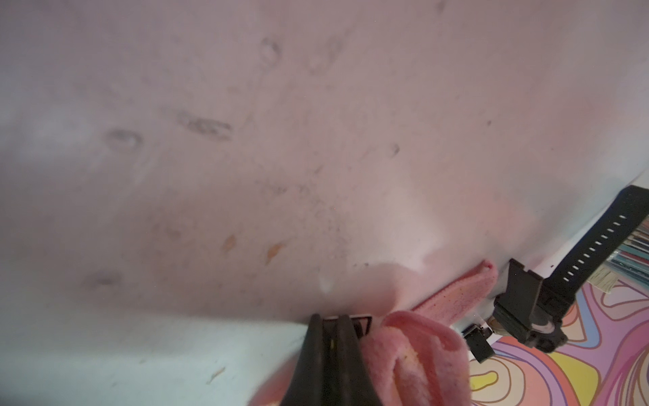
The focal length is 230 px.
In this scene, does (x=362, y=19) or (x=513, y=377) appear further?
(x=513, y=377)

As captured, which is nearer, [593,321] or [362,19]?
[362,19]

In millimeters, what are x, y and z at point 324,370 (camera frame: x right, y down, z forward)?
(0, 54, 76)

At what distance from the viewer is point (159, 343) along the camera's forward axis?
6.5 centimetres

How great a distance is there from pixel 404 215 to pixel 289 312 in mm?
54

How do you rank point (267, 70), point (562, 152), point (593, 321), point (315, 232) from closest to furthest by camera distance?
point (267, 70) < point (315, 232) < point (562, 152) < point (593, 321)

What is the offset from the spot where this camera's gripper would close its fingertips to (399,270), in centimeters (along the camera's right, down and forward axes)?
(3.3, -2.1, 0.7)

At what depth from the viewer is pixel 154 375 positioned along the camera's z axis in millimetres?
72

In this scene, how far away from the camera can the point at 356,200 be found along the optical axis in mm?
64

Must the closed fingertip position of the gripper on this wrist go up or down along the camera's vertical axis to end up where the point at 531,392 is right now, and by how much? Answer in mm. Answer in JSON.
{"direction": "down", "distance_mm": 409}

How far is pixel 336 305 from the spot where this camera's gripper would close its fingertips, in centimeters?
0.9

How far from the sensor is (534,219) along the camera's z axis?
14.3cm

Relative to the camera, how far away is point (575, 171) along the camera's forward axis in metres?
0.123

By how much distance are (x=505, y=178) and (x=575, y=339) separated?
0.807 metres

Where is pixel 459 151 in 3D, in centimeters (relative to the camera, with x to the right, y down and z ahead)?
(4.1, -1.4, 7.0)

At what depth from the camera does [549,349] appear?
0.200 meters

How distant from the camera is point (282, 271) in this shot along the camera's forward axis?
69mm

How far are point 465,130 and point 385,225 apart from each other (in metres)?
0.036

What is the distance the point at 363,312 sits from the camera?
113 mm

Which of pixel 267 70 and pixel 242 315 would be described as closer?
pixel 267 70

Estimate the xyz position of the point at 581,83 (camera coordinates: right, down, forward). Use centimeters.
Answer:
(8.6, -3.7, 7.6)

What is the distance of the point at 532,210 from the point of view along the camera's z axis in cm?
13.2

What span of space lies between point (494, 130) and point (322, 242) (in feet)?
0.208

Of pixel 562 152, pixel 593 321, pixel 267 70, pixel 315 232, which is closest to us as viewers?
pixel 267 70

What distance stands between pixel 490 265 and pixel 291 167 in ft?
0.547

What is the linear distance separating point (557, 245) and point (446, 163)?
0.247 metres

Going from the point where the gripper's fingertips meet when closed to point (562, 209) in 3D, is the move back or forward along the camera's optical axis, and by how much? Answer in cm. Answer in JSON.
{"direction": "forward", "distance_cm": 6.3}
